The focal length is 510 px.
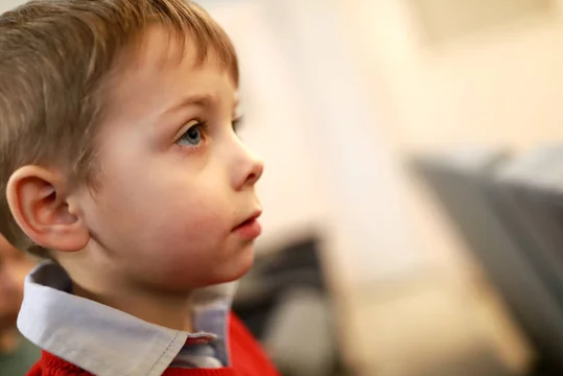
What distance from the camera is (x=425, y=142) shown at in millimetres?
3169

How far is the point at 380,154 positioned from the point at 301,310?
179 centimetres

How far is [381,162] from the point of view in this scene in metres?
3.33

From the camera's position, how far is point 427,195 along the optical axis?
2.52 metres

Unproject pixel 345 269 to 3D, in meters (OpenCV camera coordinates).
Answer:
(0.42, 0.54, 3.38)

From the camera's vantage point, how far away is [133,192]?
1.41 feet

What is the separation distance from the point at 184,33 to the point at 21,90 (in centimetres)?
14

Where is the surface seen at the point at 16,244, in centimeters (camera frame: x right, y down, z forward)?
(-24, 5, 46)

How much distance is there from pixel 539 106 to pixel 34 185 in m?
1.94

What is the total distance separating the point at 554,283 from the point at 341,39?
8.28 feet

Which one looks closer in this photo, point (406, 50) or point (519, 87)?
point (519, 87)

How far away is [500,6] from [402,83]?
69 centimetres

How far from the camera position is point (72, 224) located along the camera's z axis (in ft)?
1.42

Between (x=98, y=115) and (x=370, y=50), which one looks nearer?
(x=98, y=115)

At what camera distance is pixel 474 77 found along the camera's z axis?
3.03m

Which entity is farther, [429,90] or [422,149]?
[429,90]

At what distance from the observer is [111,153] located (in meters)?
0.42

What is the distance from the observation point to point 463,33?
307cm

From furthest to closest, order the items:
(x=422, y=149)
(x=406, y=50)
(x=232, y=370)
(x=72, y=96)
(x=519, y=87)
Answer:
1. (x=406, y=50)
2. (x=519, y=87)
3. (x=422, y=149)
4. (x=232, y=370)
5. (x=72, y=96)

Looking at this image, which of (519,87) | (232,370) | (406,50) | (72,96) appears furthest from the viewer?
(406,50)

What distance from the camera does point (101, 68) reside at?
0.41 m

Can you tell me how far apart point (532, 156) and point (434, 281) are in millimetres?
2485

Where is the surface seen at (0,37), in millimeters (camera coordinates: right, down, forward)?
(-223, -120, 411)
